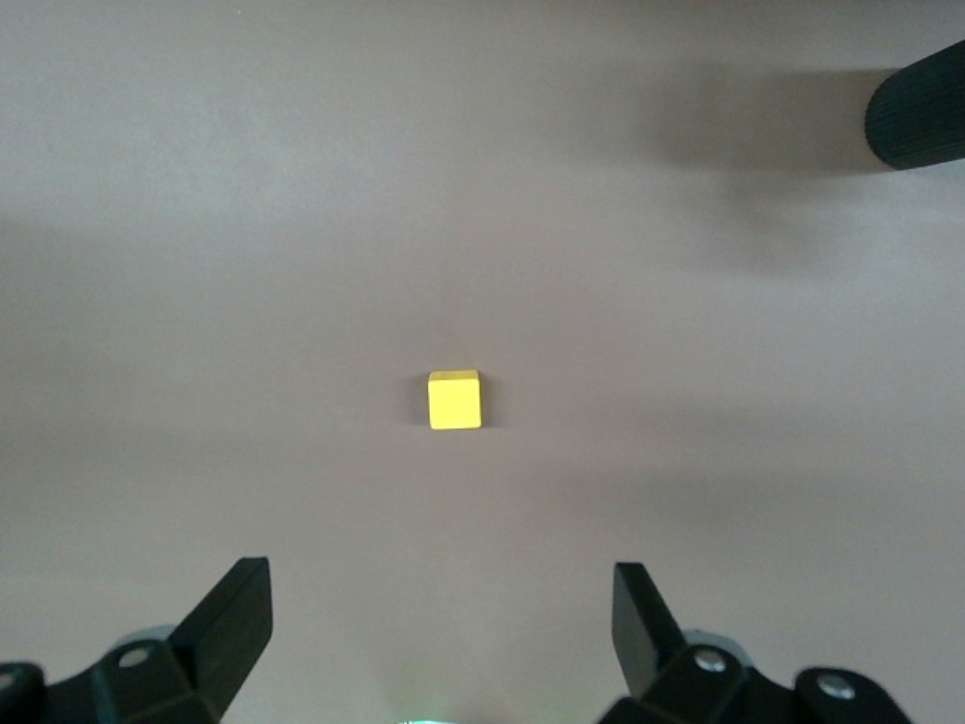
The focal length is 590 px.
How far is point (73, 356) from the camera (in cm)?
61.5
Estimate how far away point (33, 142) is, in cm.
57.5
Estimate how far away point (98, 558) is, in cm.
66.0
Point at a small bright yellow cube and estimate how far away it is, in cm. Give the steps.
Position in the image: (454, 391)
Endpoints: (428, 399), (480, 399)
Span in pixels = 480 - 428 = 52 px
Physical span ≈ 4.9 cm
Distance from the camera = focal length × physical span / span in pixels = 590 × 4.9 / 52 = 55.6 cm
